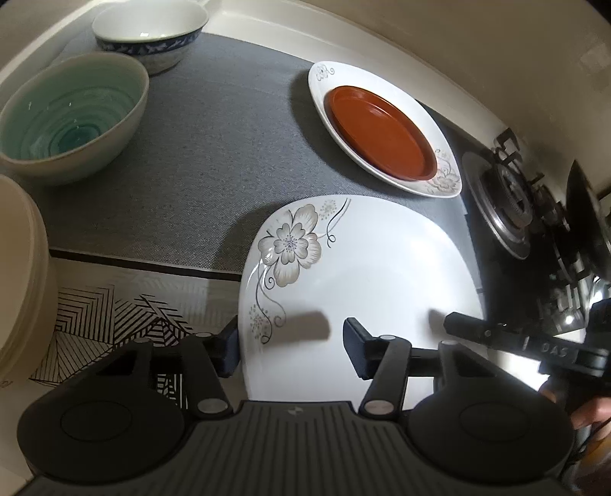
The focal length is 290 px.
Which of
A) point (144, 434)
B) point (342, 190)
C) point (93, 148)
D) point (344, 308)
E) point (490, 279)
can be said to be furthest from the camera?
point (490, 279)

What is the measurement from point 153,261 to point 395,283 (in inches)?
6.66

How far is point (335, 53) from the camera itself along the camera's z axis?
387 mm

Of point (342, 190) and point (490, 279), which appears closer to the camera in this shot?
point (342, 190)

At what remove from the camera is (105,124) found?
0.562 ft

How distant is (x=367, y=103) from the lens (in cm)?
32.2

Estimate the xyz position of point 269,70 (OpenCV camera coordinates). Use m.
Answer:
(-0.036, -0.220, 0.286)

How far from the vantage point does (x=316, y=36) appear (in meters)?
0.389

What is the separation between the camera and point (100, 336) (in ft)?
0.426

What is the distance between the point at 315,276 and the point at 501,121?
2.332 feet

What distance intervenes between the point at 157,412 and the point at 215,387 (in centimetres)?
1.8

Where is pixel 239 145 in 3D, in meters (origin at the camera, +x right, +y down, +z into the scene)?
(-0.051, -0.091, 0.223)

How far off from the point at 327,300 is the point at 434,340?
0.102m

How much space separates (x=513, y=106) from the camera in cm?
47.6

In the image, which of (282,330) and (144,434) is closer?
(144,434)

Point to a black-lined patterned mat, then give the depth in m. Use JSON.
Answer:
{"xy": [106, 313], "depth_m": 0.137}

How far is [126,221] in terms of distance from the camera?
16.3 centimetres

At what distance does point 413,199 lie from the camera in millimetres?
285

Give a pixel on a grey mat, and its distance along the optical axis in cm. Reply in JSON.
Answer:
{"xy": [213, 152], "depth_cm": 21.0}

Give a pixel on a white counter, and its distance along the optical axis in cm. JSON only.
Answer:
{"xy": [244, 23], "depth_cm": 33.6}
